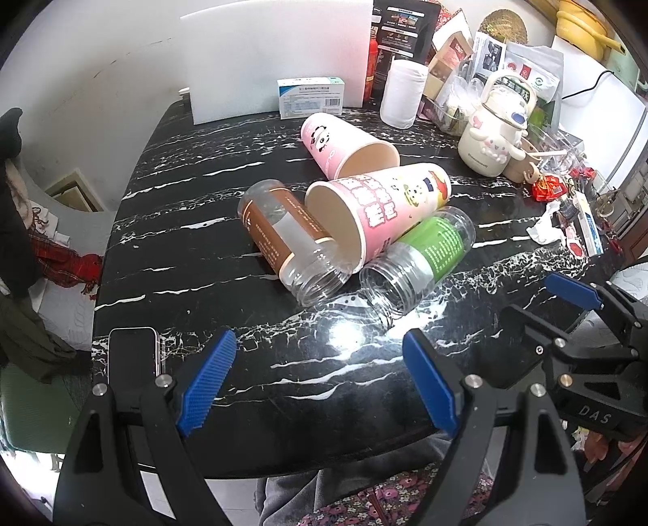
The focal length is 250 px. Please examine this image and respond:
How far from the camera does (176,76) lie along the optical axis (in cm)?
44.2

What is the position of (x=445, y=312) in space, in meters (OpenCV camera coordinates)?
(0.132, 0.057, 0.234)

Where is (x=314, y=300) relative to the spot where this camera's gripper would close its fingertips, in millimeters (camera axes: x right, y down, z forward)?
(-4, 1, 86)

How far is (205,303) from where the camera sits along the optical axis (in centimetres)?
23.0

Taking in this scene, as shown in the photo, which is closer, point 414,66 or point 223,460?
point 223,460

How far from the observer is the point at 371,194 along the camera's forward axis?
0.659ft

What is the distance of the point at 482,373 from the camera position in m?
0.199

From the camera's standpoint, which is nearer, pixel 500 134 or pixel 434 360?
pixel 434 360

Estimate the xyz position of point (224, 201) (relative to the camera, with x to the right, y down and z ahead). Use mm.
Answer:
(-122, -74, 300)

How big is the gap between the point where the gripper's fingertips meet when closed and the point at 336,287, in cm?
9.9

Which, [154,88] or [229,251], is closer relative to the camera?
[229,251]

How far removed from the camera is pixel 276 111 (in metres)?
0.432

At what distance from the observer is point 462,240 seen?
8.53 inches

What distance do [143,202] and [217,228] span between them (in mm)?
154

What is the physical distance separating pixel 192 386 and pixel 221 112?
0.499 metres

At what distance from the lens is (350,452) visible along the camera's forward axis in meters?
0.166

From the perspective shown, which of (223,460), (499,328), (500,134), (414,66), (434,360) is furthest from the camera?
(414,66)

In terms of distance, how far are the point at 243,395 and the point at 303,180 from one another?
26.8 cm

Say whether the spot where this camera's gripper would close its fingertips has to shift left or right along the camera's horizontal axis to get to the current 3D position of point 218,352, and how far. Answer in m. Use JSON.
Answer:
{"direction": "left", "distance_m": 0.042}

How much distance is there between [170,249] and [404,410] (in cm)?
30.5

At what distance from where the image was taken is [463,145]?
0.352 m

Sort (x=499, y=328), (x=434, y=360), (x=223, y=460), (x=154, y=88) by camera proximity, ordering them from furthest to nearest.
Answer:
(x=154, y=88) > (x=499, y=328) > (x=223, y=460) > (x=434, y=360)

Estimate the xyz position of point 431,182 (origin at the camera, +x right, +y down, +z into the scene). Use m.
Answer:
(0.120, -0.082, 0.240)

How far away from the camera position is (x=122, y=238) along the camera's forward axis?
10.45 inches

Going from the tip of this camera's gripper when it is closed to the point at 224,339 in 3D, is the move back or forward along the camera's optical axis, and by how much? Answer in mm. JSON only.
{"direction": "back", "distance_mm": 27}

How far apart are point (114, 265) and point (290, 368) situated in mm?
262

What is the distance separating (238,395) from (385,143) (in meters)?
0.291
